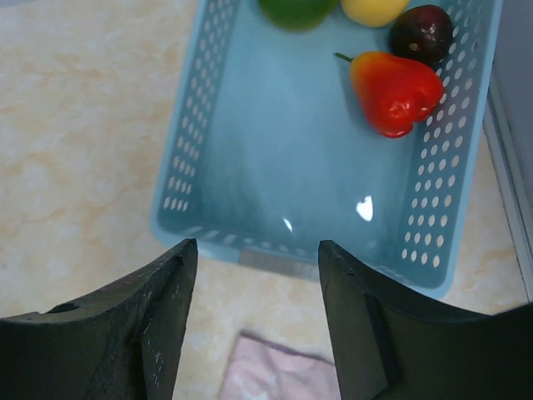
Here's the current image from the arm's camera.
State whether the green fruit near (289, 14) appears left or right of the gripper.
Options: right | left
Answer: right
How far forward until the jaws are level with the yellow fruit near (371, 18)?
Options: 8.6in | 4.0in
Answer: 8.6in
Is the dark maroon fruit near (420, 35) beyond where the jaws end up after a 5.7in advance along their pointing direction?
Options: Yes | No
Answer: Yes
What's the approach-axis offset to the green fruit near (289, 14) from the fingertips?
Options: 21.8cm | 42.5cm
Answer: 21.8cm
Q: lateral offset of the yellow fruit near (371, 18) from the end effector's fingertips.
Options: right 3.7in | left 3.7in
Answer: right 3.7in
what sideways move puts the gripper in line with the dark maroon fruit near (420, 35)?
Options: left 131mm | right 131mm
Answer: right 131mm
